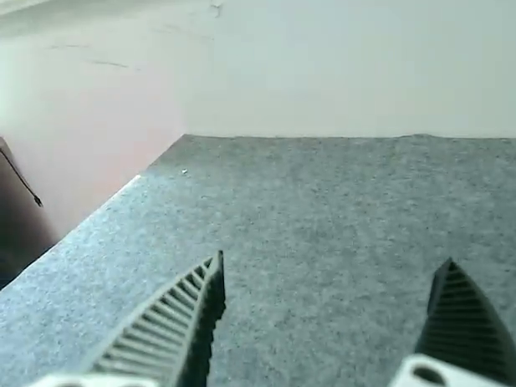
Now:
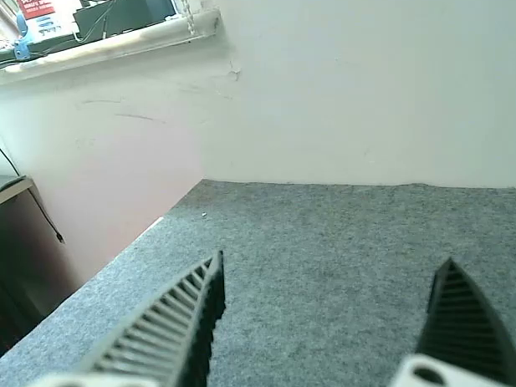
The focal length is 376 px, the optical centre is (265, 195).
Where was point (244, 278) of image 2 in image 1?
[227, 239]
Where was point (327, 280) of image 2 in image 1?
[320, 240]
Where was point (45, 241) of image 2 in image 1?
[23, 206]
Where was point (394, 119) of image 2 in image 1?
[397, 59]
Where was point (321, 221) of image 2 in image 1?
[314, 176]
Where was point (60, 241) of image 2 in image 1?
[39, 204]
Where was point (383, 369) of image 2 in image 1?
[383, 341]
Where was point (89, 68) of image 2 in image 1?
[52, 8]
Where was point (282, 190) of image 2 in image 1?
[270, 144]
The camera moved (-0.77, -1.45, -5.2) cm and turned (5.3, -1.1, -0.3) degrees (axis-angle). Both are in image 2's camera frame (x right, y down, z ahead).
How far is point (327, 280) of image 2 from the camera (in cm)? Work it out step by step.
In image 1: (320, 240)
Lens distortion: small
With the camera's turn undone = (320, 240) rotated by (-5.3, 1.1, 0.3) degrees = (328, 276)
Parallax in y = 276 - 280 = -4 px, too small to triangulate
Estimated depth ≈ 39.8 cm
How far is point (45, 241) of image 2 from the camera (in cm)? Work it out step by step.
In image 1: (23, 206)
Lens distortion: small
With the camera's turn undone = (23, 206) rotated by (-5.3, 1.1, 0.3) degrees = (31, 239)
Parallax in x = 31 - 45 = -14 px
Pixels from centre = 31 - 265 = -234 px
Depth = (focal length · move right - pixels from centre · move ahead) / parallax = (376 · (-0.77) - (-234) · (-5.2)) / (-14) = (-289.52 - 1216.8) / (-14) = -1506.32 / (-14) = 107.6 cm
